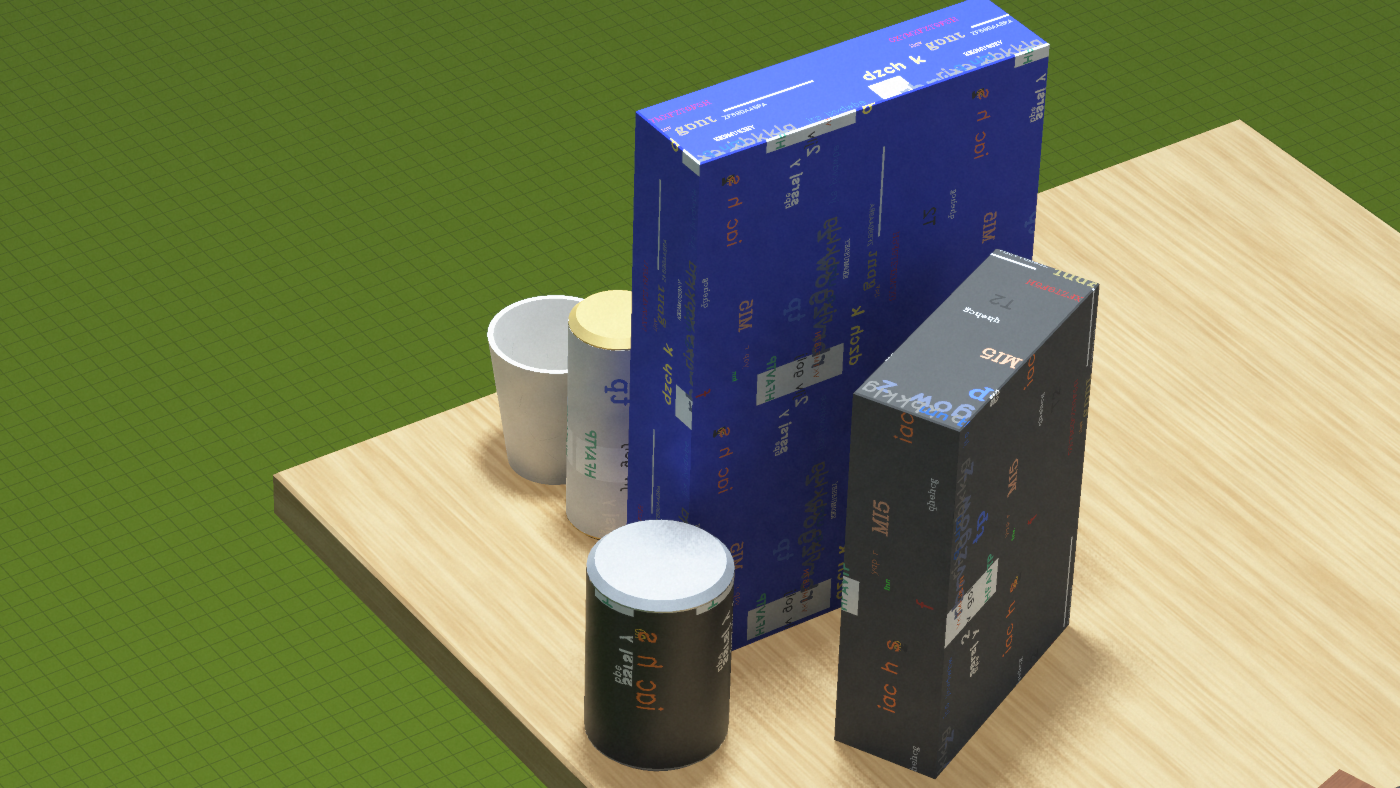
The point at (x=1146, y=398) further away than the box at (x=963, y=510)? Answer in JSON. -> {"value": true}
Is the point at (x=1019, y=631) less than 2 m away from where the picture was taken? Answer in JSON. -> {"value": false}
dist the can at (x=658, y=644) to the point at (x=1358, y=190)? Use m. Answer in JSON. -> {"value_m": 2.37}
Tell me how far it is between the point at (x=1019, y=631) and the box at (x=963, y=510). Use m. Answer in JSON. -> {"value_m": 0.15}
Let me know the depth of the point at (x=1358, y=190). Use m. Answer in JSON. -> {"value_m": 4.64}
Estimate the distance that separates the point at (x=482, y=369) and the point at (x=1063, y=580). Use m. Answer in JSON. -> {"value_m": 1.89}
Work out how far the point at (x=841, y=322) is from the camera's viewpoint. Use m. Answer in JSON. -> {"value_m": 2.44}
